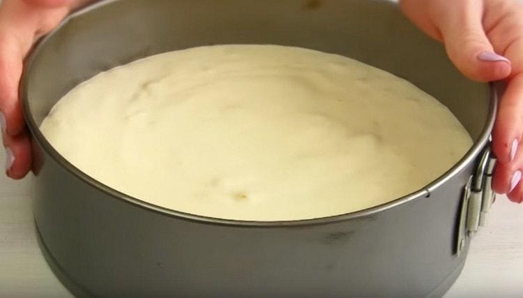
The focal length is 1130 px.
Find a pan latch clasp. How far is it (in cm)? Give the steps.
Pixel: (475, 200)
Edge pixels: (459, 255), (489, 146)
Span in the image = sqrt((489 - 459)^2 + (255 - 146)^2) = 113 px
Actual span: about 4.9 cm
Depth = focal length * actual span / span in the image = 1130 * 4.9 / 113 = 49.0 cm
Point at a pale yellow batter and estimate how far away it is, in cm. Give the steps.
Pixel: (257, 132)
Edge pixels: (41, 125), (470, 139)
Span in the image = sqrt((470 - 41)^2 + (139 - 125)^2) = 429 px
Actual span: about 21.8 cm
Depth = focal length * actual span / span in the image = 1130 * 21.8 / 429 = 57.4 cm
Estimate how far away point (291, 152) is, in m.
0.559
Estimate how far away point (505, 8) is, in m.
0.555
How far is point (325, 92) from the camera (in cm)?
61.6
